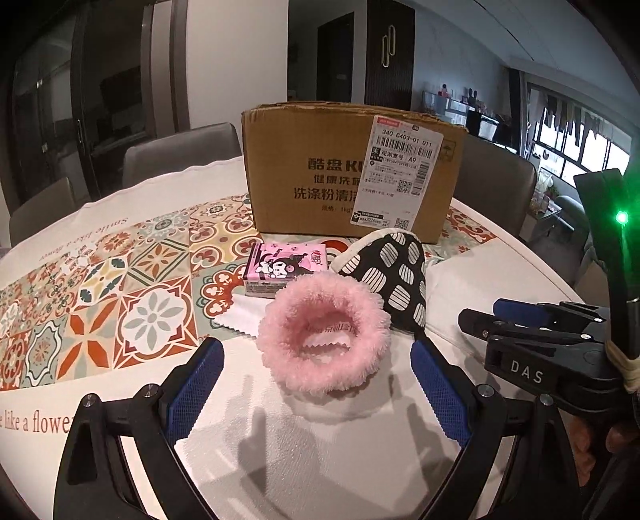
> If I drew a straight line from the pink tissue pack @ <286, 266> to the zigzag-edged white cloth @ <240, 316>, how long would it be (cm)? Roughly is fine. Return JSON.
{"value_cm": 6}
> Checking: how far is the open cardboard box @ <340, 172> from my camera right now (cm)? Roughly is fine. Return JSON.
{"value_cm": 24}
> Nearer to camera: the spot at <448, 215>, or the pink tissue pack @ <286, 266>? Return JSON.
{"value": "pink tissue pack @ <286, 266>"}
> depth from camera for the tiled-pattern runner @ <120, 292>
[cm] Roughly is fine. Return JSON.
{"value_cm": 21}
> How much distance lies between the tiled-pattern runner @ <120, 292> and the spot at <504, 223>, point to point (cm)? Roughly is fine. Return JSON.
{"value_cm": 62}
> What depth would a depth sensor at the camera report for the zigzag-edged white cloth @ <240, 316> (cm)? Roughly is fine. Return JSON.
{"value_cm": 20}
